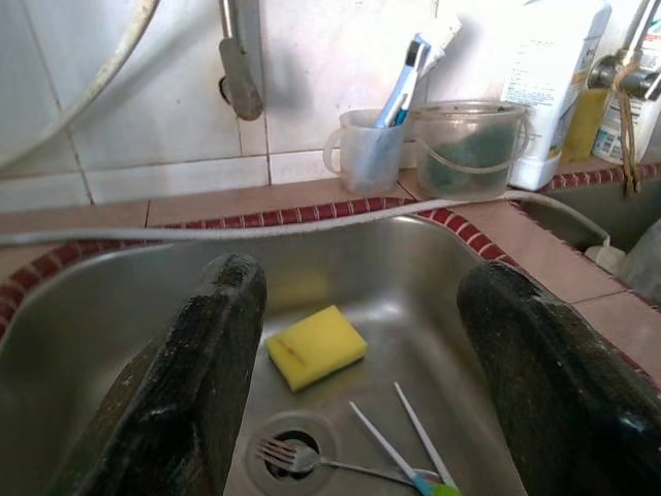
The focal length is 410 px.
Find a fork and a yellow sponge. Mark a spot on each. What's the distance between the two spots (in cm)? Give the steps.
Fork: at (301, 457), depth ≈ 38.5 cm
Yellow sponge: at (315, 346), depth ≈ 45.4 cm
Offset in the image plane ≈ 8.8 cm
Depth offset = 45.4 − 38.5 = 6.9 cm
Straight-line distance = √(offset in the image plane² + depth offset²) = √(8.8² + 6.9²) = 11.2 cm
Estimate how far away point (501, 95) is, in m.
0.513
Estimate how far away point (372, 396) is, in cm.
43.4
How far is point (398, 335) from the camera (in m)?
0.488
